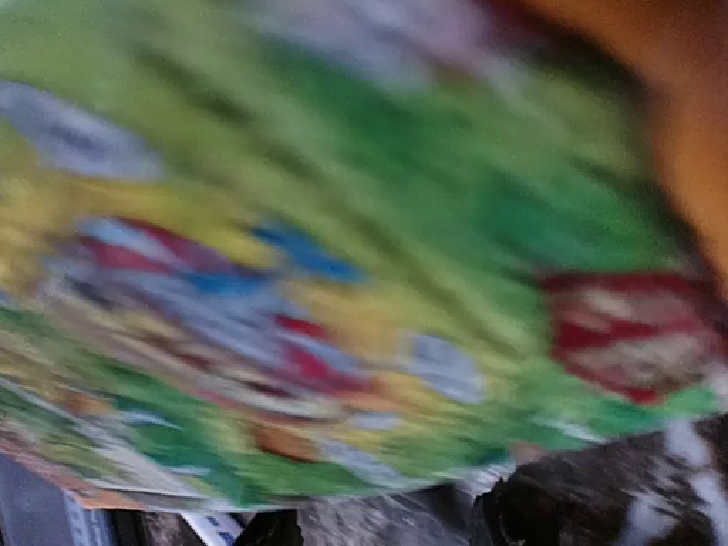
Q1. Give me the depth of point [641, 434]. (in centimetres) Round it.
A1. 8 cm

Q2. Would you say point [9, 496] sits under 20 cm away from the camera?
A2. Nope

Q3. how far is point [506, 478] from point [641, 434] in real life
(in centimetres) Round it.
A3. 3 cm

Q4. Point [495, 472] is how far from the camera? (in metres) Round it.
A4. 0.09 m

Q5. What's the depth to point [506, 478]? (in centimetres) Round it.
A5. 9 cm

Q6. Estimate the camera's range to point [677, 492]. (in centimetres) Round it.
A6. 7 cm

